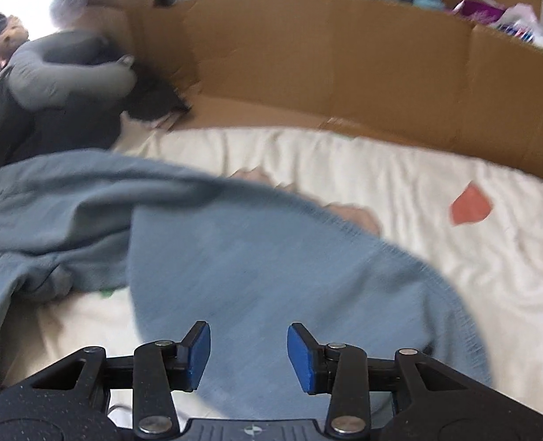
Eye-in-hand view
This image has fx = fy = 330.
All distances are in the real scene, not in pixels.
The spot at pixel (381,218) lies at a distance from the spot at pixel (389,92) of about 0.22 meters.
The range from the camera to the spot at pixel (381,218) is 0.37 meters.
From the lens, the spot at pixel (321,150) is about 0.46 meters away.
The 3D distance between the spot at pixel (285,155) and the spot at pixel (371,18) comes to 0.25 meters.
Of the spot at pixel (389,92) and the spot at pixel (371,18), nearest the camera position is the spot at pixel (371,18).
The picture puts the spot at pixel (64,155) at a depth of 0.41 meters.
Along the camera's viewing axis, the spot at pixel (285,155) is 0.46 meters out.
